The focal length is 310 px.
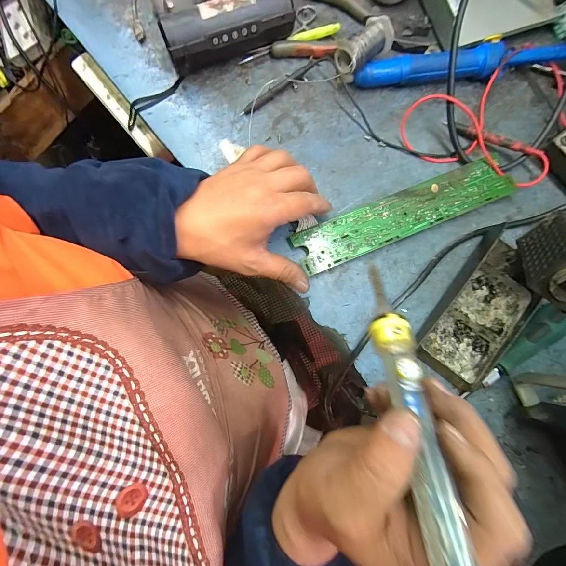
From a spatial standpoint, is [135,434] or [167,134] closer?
[135,434]

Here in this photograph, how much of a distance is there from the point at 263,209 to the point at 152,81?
0.263 meters

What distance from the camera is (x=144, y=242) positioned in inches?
10.28

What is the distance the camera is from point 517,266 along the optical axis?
31.1 cm

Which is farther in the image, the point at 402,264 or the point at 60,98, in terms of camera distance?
the point at 60,98

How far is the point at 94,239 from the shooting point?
0.867 ft

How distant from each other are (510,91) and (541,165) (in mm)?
107

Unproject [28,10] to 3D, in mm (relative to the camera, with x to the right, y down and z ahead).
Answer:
(-395, -424, 483)

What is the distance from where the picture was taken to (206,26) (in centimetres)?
34.3

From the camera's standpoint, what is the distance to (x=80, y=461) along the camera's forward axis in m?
0.158

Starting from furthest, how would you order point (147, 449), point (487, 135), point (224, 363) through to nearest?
point (487, 135), point (224, 363), point (147, 449)

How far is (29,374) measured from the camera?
16.1cm

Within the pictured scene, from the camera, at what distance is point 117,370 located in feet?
0.648

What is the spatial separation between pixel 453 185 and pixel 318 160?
0.152m

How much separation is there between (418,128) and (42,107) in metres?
0.618

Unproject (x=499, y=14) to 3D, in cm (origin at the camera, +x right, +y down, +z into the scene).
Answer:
(28.3, -35.0, 40.6)

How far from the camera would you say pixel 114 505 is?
16.9 cm

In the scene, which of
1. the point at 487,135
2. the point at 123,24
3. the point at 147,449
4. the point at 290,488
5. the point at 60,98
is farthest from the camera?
the point at 60,98

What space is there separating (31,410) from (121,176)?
0.192 m

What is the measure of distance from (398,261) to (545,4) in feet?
1.287

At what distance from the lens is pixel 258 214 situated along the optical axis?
0.865 ft

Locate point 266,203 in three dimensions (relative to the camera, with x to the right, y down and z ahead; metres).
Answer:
(-0.014, -0.067, 0.262)

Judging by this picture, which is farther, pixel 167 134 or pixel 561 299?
pixel 167 134
